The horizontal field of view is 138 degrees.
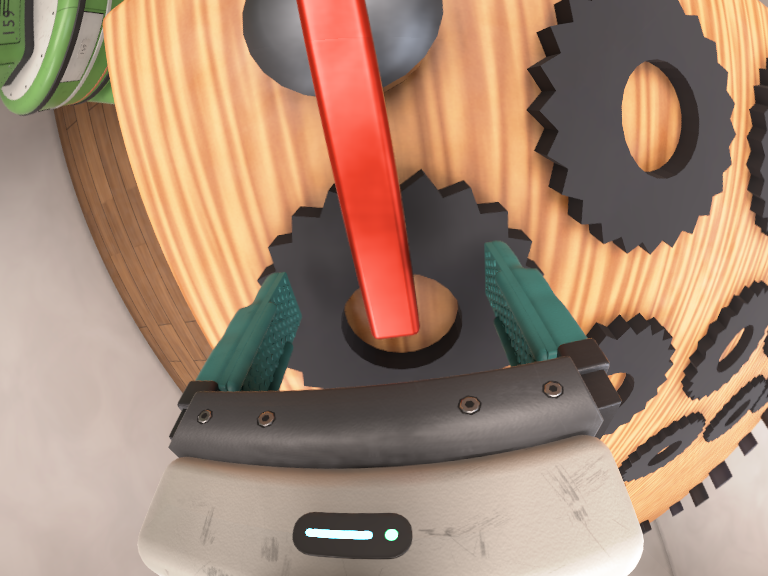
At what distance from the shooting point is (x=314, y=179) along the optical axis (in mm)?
170

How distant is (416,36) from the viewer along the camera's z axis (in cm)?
10.2

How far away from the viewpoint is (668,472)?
46.2 centimetres

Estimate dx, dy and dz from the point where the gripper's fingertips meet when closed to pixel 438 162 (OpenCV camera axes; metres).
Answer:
(0.028, -0.065, 0.010)

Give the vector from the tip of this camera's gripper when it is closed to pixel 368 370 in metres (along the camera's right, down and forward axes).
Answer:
(-0.012, 0.062, 0.068)

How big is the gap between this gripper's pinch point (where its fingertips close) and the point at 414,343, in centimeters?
9.1

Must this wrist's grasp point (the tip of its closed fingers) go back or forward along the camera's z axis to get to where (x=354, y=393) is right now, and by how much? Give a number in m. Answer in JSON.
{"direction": "back", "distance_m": 0.087}

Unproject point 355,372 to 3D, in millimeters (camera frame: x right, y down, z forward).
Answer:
(-20, 60, 223)

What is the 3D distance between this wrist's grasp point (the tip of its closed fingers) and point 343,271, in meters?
0.037

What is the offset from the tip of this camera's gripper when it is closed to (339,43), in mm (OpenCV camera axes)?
(-17, -80, -68)

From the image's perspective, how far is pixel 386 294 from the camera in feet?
0.452

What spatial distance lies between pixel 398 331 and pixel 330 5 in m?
0.139

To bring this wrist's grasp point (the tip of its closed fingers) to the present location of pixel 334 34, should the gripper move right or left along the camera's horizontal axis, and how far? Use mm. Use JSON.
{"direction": "left", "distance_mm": 18}

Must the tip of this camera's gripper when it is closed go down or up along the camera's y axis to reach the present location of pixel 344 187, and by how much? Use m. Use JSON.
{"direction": "up", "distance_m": 0.034}

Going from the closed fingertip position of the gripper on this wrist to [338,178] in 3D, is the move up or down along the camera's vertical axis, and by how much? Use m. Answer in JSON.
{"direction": "up", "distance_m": 0.037}

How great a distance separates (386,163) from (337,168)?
1.8cm

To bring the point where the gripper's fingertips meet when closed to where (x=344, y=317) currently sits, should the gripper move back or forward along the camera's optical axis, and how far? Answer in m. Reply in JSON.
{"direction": "forward", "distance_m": 0.060}

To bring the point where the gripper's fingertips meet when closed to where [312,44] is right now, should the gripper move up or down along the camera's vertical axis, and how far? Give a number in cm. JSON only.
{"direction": "up", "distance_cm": 8.1}

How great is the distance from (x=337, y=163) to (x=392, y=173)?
0.020 m

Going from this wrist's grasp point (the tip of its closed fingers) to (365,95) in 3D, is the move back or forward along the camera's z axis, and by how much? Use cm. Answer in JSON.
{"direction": "back", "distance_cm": 5.8}
